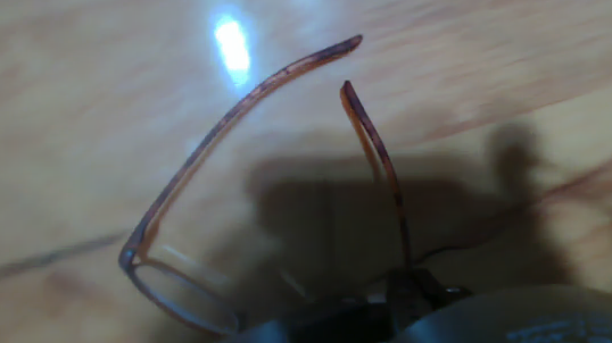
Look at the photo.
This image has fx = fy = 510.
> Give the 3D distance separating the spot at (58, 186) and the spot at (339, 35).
0.142 m.
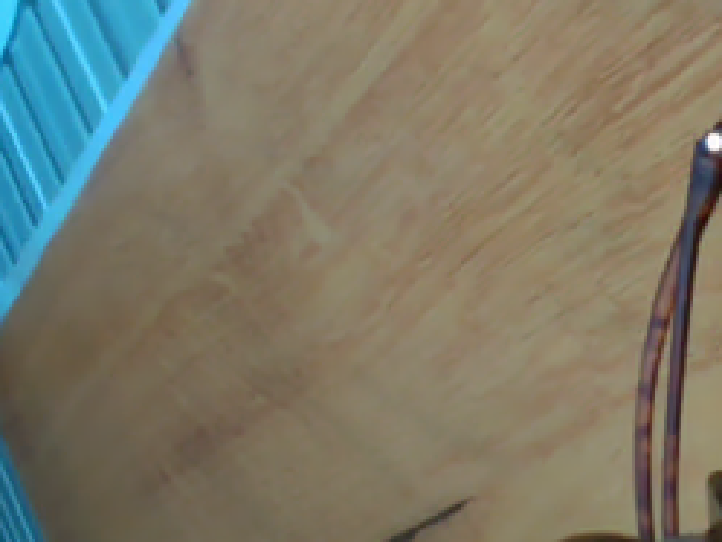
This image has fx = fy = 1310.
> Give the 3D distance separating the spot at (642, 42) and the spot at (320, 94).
0.123 m.
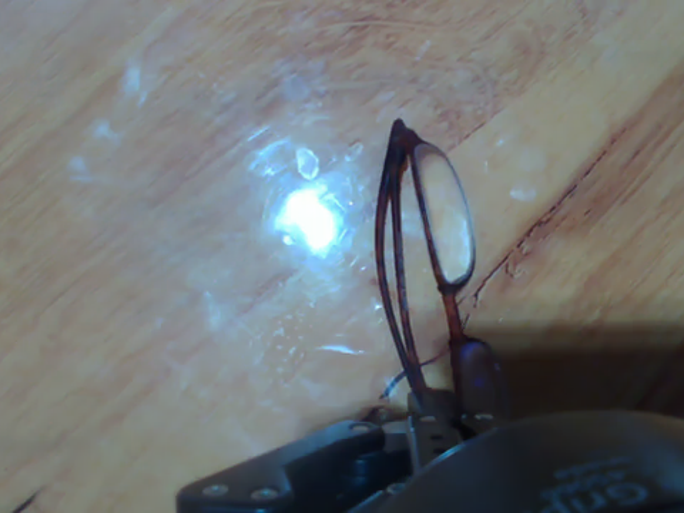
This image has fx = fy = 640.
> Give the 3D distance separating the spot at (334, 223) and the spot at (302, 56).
0.063 m.
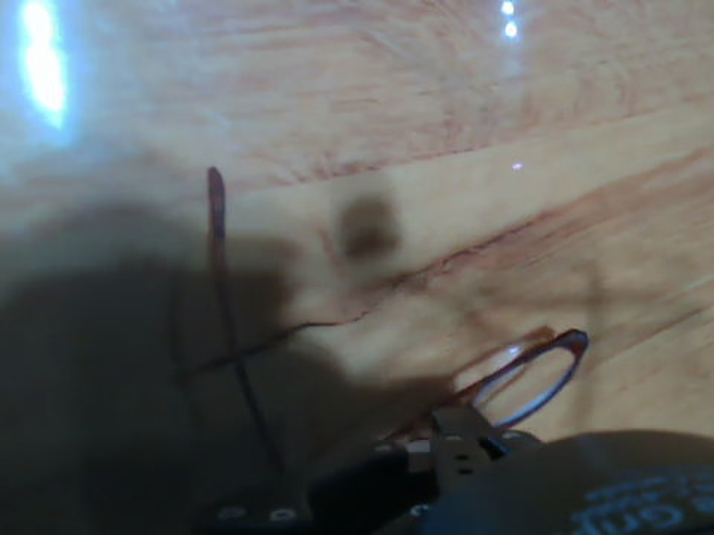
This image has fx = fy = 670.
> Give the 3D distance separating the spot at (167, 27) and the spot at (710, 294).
0.275 m.
